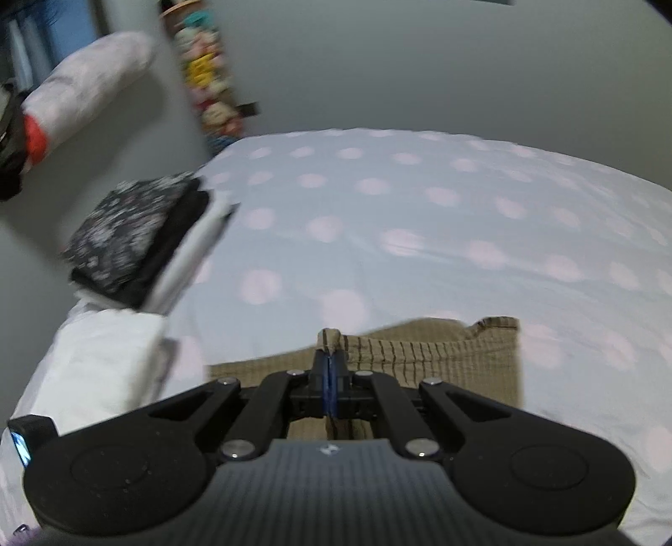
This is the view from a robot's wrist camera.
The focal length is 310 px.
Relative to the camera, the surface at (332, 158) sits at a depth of 78.1 cm.
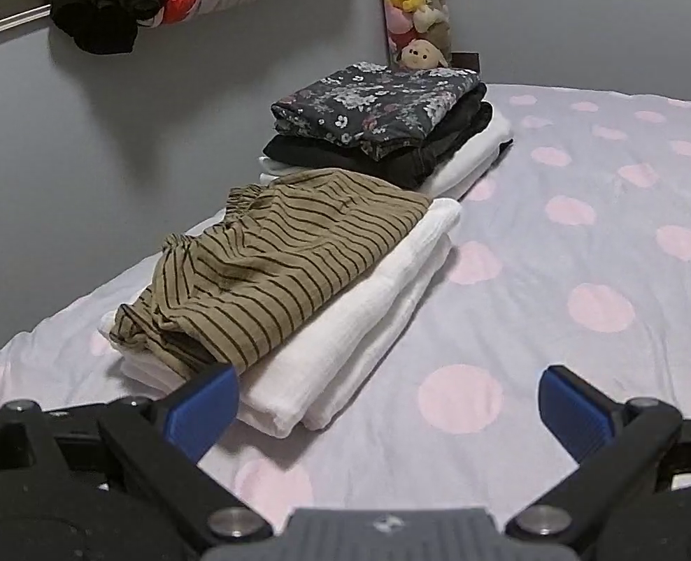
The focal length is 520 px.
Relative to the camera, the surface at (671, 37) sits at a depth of 145.5 cm.
